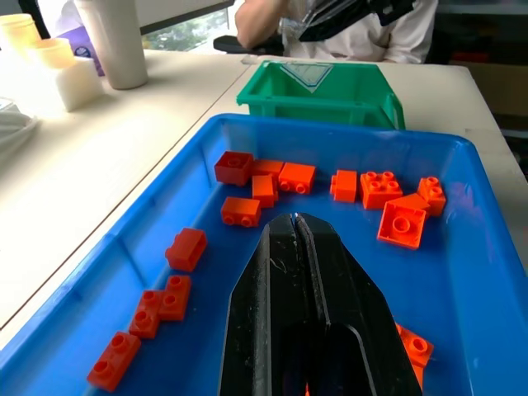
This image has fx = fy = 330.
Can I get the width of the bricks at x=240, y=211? 0.032 m.
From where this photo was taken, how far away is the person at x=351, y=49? 0.841 m.
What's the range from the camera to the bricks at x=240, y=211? 0.270 m.
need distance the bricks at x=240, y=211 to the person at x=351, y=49 0.743 m.
